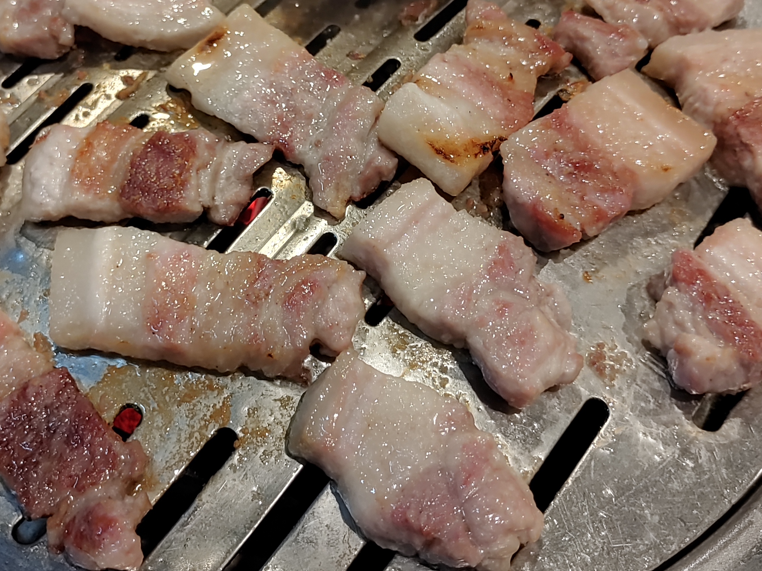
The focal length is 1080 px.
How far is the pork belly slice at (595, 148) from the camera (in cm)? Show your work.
Opposite edges: (512, 223), (688, 115)
True size ~ 5.0 cm
Size in pixels = sqrt((688 - 512)**2 + (223 - 115)**2) = 206 px
Distance = focal length * true size / size in pixels = 1080 * 5.0 / 206 = 26.2 cm
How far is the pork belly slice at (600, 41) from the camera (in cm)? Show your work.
Opposite edges: (571, 10), (628, 69)
True size ~ 2.2 cm
Size in pixels = sqrt((628 - 571)**2 + (69 - 10)**2) = 82 px
Distance = focal length * true size / size in pixels = 1080 * 2.2 / 82 = 29.0 cm
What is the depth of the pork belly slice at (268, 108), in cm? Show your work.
Opposite edges: (206, 36), (384, 181)
True size ~ 5.8 cm
Size in pixels = sqrt((384 - 206)**2 + (181 - 36)**2) = 230 px
Distance = focal length * true size / size in pixels = 1080 * 5.8 / 230 = 27.2 cm
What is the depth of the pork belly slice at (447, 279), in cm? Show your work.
Opposite edges: (374, 206), (577, 376)
True size ~ 5.9 cm
Size in pixels = sqrt((577 - 374)**2 + (376 - 206)**2) = 265 px
Distance = focal length * true size / size in pixels = 1080 * 5.9 / 265 = 24.0 cm
